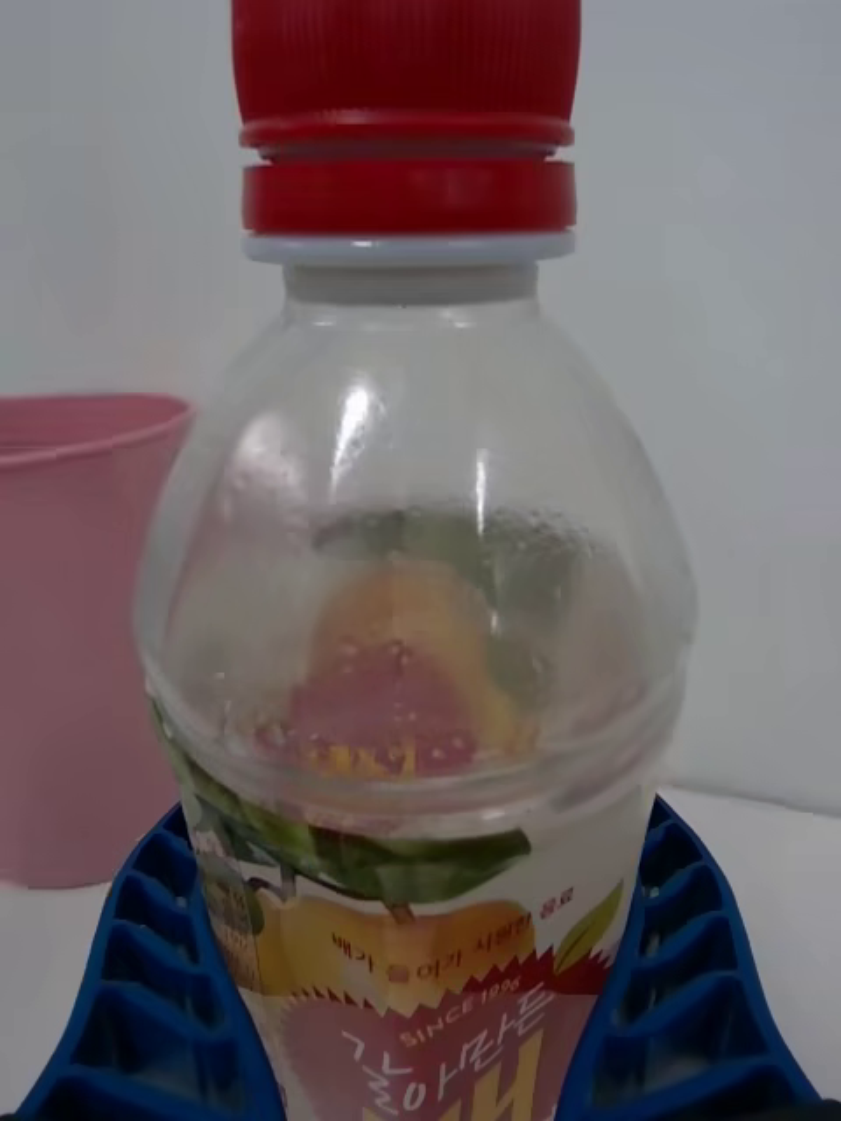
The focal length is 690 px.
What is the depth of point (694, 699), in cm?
38.2
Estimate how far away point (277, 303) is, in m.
0.37
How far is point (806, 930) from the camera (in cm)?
30.8
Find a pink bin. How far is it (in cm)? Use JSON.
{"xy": [79, 764], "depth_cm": 31.6}
